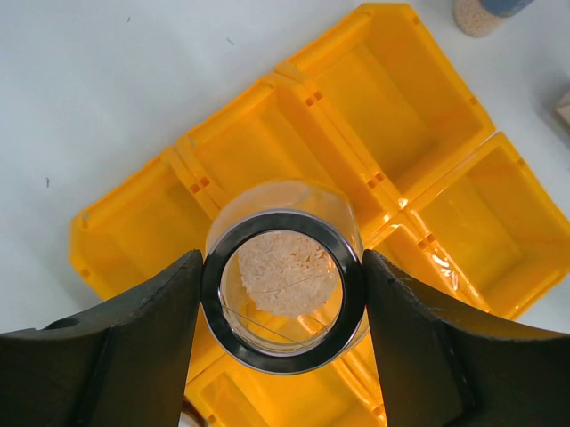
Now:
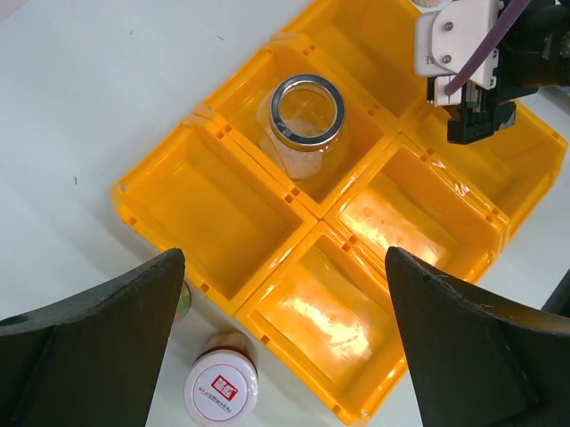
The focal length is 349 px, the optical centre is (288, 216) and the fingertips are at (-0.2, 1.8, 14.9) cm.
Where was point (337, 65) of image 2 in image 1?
[342, 121]
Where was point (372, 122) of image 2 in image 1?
[372, 195]
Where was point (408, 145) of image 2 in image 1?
[407, 226]
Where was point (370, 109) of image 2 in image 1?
[372, 180]
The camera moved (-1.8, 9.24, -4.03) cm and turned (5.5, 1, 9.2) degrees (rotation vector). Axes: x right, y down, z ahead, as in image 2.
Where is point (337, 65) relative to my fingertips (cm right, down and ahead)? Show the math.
Match in image 1: (342, 121)
Lens distortion: small
With the camera's turn undone = (342, 121) rotated by (-5.5, -1, -9.2) degrees = (322, 150)
Disparity in y = 150 - 65 = 85 px
Pixels from centre = 150 - 216 = -66 px
Depth = (focal length * move down - pixels from centre * move ahead) / disparity = (349 * 9.24 - (-66) * (-4.03)) / 85 = (3224.76 - 265.98) / 85 = 2958.78 / 85 = 34.8 cm
Right of the camera = (x - centre x) * depth / focal length = (337 - 288) * 34.8 / 349 = 4.9 cm
Down from the camera = (y - centre y) * depth / focal length = (65 - 216) * 34.8 / 349 = -15.1 cm
From the fingertips = (right, down, depth) - fingertips = (4.9, -15.1, 34.8) - (-0.2, 1.8, 14.9) = (5.1, -16.9, 19.9) cm
Between the fingers? no
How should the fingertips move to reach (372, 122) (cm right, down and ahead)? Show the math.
Match in image 1: (372, 195)
Lens distortion: small
With the camera's turn undone = (372, 195) rotated by (-5.5, -1, -9.2) degrees = (364, 216)
Disparity in y = 216 - 122 = 94 px
Pixels from centre = 216 - 216 = 0 px
Depth = (focal length * move down - pixels from centre * move ahead) / disparity = (349 * 9.24 - 0 * (-4.03)) / 94 = (3224.76 - 0) / 94 = 3224.76 / 94 = 34.3 cm
Right of the camera ≈ 8.4 cm
Down from the camera ≈ -9.3 cm
From the fingertips = (right, down, depth) - fingertips = (8.4, -9.3, 34.3) - (-0.2, 1.8, 14.9) = (8.6, -11.1, 19.4) cm
Between the fingers? no
